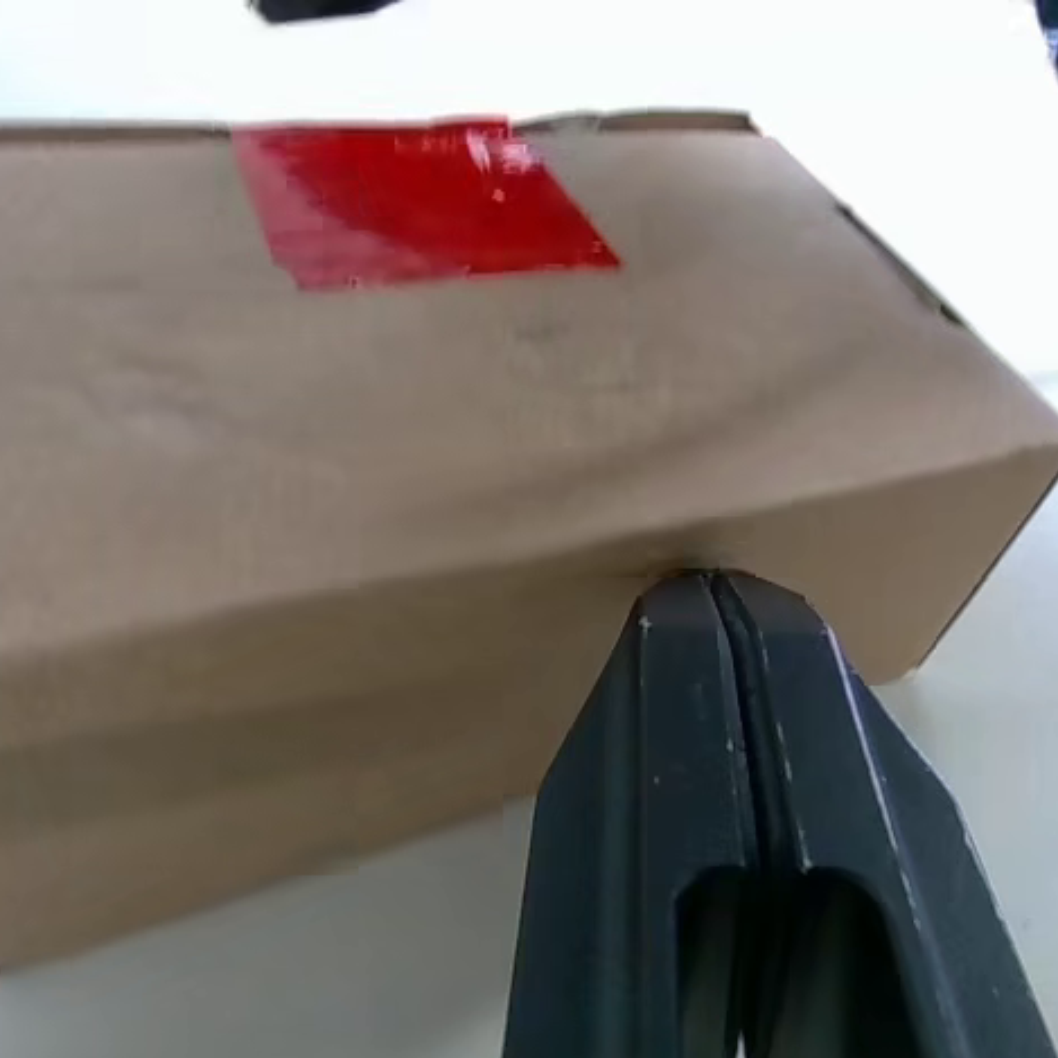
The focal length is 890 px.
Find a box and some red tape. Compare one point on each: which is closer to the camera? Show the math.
Box: at (328, 429), depth ≈ 9.5 cm
Red tape: at (364, 208), depth ≈ 12.5 cm
Compare the depths: 9.5 < 12.5
Answer: box
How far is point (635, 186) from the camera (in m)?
0.140
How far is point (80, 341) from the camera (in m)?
0.098
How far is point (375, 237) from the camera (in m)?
0.120
